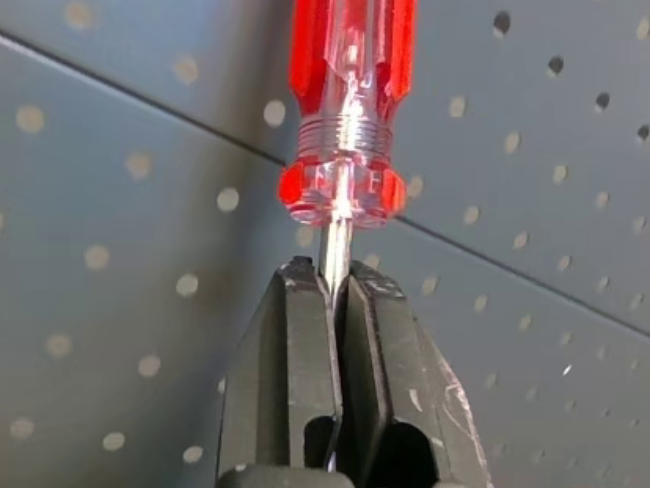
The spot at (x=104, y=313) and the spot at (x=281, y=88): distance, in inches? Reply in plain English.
Measured in 3D, the distance from the spot at (x=104, y=313) to the spot at (x=281, y=88) is 2.8 in.

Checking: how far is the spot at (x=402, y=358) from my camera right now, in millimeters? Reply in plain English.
The camera is separated from the spot at (x=402, y=358) by 94 mm.

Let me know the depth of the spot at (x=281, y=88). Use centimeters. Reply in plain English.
Looking through the camera, the spot at (x=281, y=88) is about 15.5 cm away.

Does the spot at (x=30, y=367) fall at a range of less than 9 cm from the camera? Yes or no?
No.

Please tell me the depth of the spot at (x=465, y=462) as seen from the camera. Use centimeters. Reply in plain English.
The spot at (x=465, y=462) appears at a camera distance of 7.8 cm.

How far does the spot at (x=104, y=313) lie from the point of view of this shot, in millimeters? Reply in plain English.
Seen from the camera, the spot at (x=104, y=313) lies at a depth of 152 mm.

